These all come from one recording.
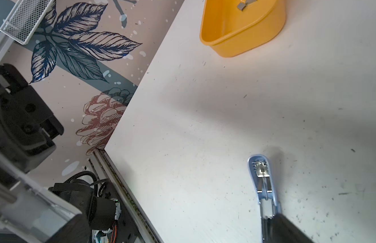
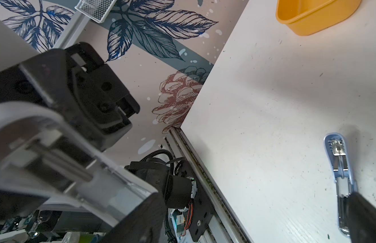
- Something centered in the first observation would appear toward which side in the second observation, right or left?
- Right.
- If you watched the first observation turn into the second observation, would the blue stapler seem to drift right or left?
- Right.
